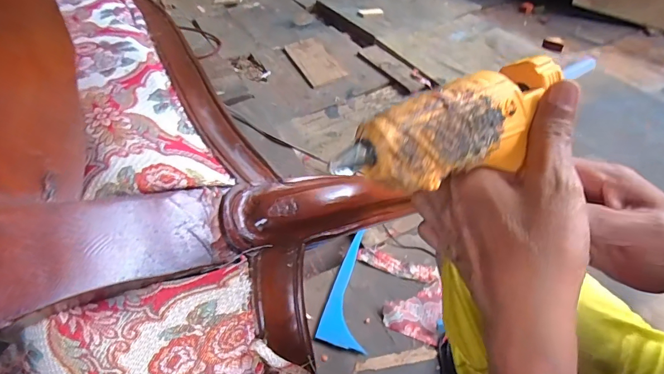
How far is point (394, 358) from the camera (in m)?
0.770
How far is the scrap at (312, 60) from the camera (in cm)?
174.6
